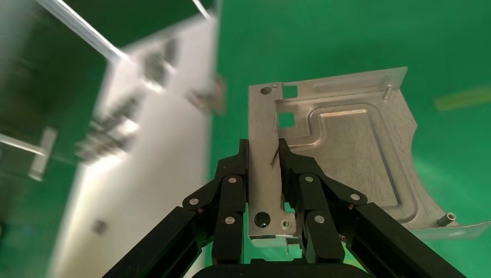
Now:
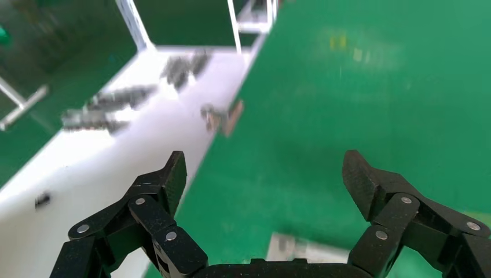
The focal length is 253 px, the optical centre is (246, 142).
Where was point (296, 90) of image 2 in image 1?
[269, 40]
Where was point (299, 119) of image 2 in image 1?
[282, 68]
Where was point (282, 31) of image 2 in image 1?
out of view
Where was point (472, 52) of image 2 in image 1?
out of view
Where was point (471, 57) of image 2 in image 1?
out of view
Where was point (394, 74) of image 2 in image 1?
out of view
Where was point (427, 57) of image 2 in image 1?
out of view
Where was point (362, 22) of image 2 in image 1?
out of view
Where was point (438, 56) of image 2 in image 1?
out of view
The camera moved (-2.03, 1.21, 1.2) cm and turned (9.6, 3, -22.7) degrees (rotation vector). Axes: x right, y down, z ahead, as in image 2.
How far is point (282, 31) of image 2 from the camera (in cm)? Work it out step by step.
Match in image 1: out of view, so can't triangulate
Depth by eye ≈ 52.7 cm
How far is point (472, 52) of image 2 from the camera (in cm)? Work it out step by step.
Match in image 1: out of view, so can't triangulate
Depth by eye ≈ 39.0 cm
